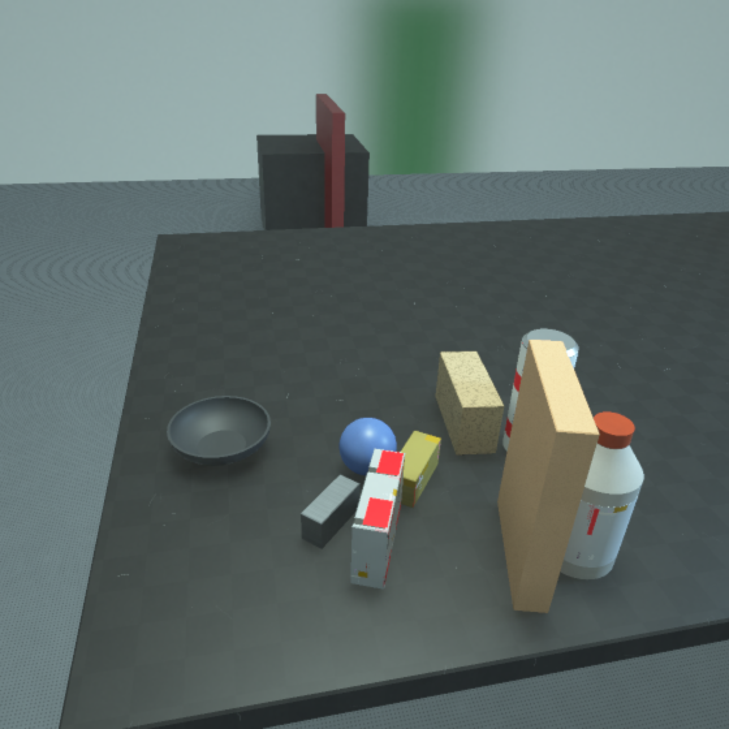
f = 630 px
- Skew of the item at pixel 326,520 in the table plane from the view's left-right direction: 58 degrees
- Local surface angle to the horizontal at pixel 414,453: 0 degrees
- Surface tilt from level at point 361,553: 90 degrees
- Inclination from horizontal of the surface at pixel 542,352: 1 degree
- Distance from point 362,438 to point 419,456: 5.8 centimetres
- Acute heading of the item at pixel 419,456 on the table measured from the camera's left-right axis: 65 degrees
